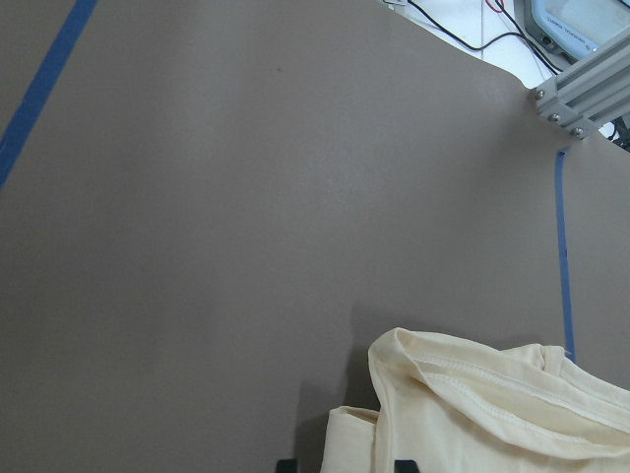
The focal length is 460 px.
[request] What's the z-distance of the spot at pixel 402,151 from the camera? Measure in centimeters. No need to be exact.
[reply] 34cm
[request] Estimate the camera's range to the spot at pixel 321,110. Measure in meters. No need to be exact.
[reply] 0.32m
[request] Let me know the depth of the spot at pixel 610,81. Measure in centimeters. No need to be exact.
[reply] 39cm
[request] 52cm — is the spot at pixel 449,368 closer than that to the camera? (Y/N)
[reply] Y
